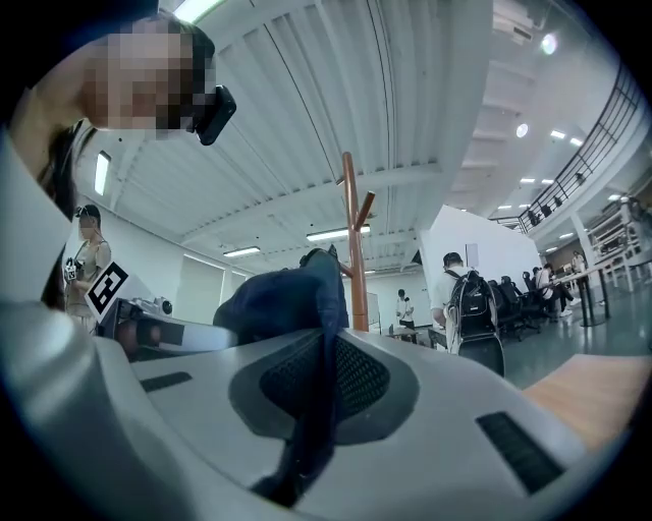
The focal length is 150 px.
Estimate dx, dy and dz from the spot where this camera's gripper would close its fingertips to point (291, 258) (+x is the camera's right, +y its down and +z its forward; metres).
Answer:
(-1.083, -0.007, 4.510)

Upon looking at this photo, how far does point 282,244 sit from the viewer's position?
3991mm

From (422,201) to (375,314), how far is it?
3.65 meters

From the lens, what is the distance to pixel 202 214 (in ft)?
8.38

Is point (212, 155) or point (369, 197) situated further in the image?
point (212, 155)

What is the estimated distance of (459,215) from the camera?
10.329ft

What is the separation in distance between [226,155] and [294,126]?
0.95m

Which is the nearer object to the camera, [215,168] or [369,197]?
[369,197]

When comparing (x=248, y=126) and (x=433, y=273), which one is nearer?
(x=248, y=126)

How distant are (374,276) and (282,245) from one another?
3806mm

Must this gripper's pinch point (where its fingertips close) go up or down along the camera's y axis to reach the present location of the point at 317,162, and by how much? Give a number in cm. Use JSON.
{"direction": "up", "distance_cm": 125.3}

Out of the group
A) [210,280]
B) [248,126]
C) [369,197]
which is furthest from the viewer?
[210,280]

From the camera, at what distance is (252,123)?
120.5 centimetres

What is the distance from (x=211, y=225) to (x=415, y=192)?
399.6 centimetres

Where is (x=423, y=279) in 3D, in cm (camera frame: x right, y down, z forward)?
(389.2, 89.2, 564.8)

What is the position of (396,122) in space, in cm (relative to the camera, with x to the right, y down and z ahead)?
(72.0, -140.7, 121.5)

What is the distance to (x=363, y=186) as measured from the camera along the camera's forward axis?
6.278 ft

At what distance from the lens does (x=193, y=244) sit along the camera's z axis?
3575 mm

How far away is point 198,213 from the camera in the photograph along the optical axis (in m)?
2.49

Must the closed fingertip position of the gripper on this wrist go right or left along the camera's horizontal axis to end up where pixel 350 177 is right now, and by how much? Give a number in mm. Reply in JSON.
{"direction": "right", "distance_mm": 77}

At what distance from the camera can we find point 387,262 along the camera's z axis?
199.92 inches

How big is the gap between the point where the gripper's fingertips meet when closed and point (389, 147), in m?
2.09

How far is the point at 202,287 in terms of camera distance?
3.95 meters

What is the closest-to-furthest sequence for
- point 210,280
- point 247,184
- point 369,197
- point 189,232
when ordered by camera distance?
1. point 369,197
2. point 247,184
3. point 189,232
4. point 210,280

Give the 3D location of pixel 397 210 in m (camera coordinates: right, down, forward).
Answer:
(1.314, -0.888, 2.669)

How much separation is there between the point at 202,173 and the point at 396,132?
258.9cm

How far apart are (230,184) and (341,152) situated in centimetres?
167.6
